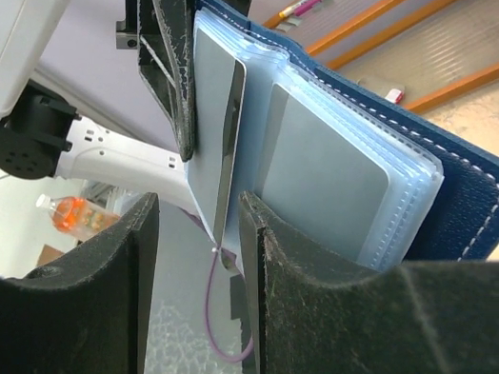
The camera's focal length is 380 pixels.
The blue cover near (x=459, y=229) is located 8.8 cm from the end effector's fingertips.
